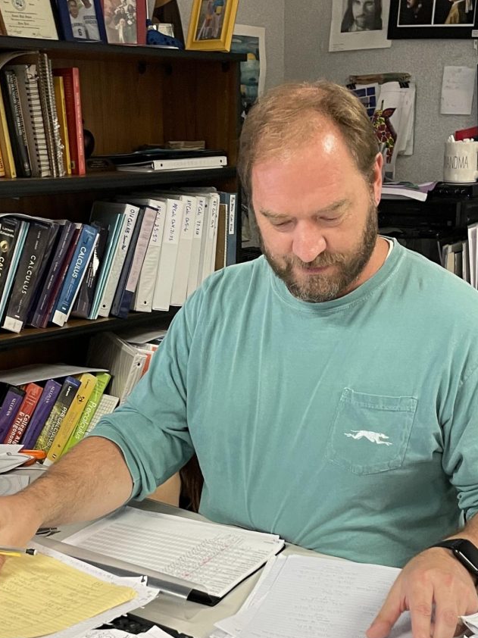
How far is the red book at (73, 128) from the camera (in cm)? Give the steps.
Edge pixels: (65, 67), (75, 175)
Actual size: about 25.9 cm
Size in the image = sqrt((75 - 65)^2 + (175 - 67)^2) = 108 px
Focal length: about 930 px
Distance = focal length * actual size / size in the image = 930 * 25.9 / 108 = 223.0 cm
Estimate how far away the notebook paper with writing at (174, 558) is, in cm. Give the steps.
Edge pixels: (73, 532), (257, 571)
Actual size: about 26.4 cm
Size in the image = sqrt((257 - 73)^2 + (571 - 532)^2) = 188 px
Distance = focal length * actual size / size in the image = 930 * 26.4 / 188 = 130.6 cm
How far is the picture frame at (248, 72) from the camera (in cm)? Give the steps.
Edge pixels: (239, 24), (244, 119)
Actual size: about 30.7 cm
Size in the image = sqrt((244 - 239)^2 + (119 - 24)^2) = 95 px
Distance = focal length * actual size / size in the image = 930 * 30.7 / 95 = 300.5 cm
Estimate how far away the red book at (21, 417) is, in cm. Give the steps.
Edge pixels: (35, 383), (9, 444)
Actual size: about 15.9 cm
Size in the image = sqrt((35 - 9)^2 + (444 - 383)^2) = 66 px
Distance = focal length * actual size / size in the image = 930 * 15.9 / 66 = 224.0 cm
